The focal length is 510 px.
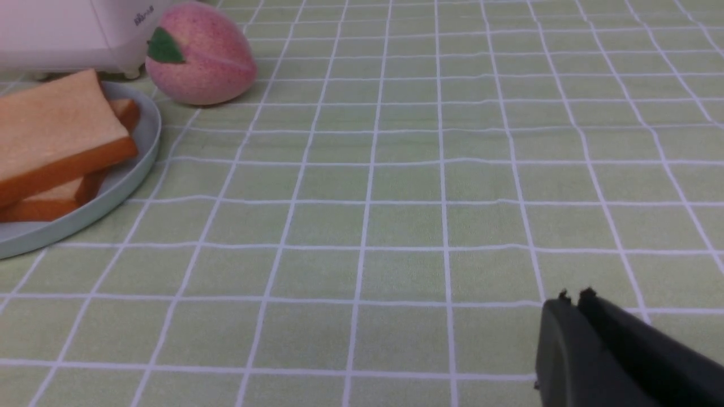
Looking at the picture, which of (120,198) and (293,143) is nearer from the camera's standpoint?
(120,198)

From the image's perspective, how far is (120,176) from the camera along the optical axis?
34.4 centimetres

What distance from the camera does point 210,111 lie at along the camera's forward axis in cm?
41.0

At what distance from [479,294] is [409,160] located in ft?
0.39

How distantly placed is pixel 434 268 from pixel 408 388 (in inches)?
2.79

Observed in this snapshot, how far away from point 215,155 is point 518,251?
0.716 feet

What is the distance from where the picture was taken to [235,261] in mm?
291

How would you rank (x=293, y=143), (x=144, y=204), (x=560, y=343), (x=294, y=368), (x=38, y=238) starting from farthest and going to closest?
(x=293, y=143) > (x=144, y=204) > (x=38, y=238) > (x=294, y=368) > (x=560, y=343)

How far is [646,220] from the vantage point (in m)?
0.29

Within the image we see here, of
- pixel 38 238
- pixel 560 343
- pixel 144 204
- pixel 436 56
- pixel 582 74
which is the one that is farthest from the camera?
pixel 436 56

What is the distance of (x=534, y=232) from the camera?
0.965 ft

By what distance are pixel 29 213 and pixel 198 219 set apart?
0.10 meters

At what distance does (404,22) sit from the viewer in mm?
510

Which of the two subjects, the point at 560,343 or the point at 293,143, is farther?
the point at 293,143

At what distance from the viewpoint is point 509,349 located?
9.45 inches

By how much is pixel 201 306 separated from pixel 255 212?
0.07 m

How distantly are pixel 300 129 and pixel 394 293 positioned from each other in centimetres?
17.0

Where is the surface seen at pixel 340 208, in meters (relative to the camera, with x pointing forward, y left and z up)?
(0.319, 0.020, 0.003)

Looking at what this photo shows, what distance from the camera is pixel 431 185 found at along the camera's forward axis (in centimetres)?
33.0

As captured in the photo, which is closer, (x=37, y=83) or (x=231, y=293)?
(x=231, y=293)

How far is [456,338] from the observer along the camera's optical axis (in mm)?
247

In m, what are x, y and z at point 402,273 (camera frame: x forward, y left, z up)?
(0.278, -0.016, -0.033)

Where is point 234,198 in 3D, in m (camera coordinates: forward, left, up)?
(0.331, 0.089, 0.009)
